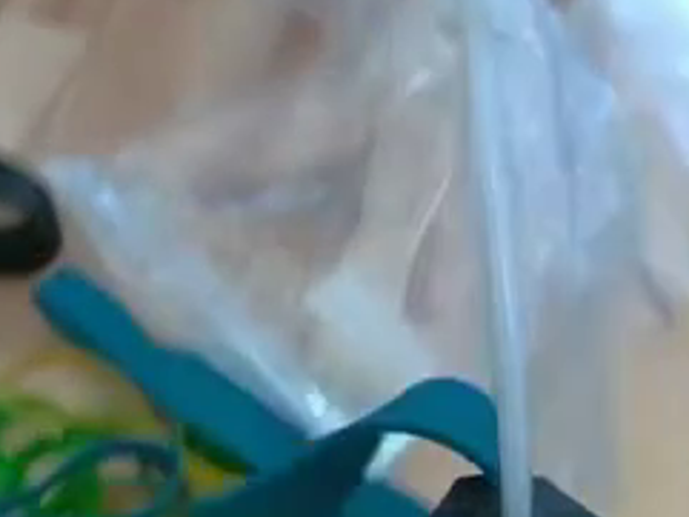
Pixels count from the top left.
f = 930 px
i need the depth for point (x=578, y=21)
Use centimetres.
47.0 cm
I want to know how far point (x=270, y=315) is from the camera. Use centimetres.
33.8 cm
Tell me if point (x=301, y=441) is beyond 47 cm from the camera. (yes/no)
no
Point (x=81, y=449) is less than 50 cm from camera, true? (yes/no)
yes
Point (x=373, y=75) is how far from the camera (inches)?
16.9 in
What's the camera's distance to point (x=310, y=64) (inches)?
16.9 in
